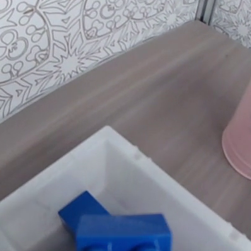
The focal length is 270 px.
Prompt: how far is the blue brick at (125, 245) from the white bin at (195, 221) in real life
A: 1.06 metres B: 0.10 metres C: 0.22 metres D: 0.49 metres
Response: B: 0.10 metres

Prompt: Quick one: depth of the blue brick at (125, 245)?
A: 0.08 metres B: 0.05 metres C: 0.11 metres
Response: A: 0.08 metres

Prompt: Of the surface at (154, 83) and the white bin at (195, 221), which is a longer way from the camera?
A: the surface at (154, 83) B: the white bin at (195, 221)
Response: A: the surface at (154, 83)

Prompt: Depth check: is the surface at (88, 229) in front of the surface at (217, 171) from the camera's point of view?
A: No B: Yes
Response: B: Yes

